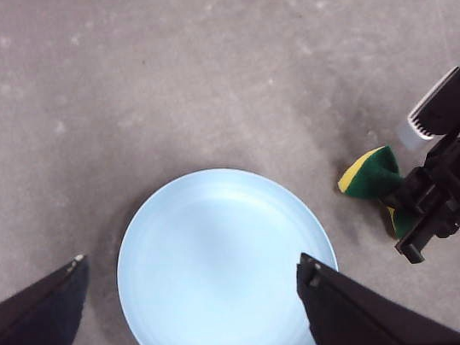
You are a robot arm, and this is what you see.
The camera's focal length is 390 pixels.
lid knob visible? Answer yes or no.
no
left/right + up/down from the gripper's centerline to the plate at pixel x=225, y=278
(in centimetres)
3.1 centimetres to the right, 14.0 centimetres down
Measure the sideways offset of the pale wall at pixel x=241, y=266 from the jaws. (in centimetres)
pale wall not found
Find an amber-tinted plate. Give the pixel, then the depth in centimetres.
no amber-tinted plate in this image
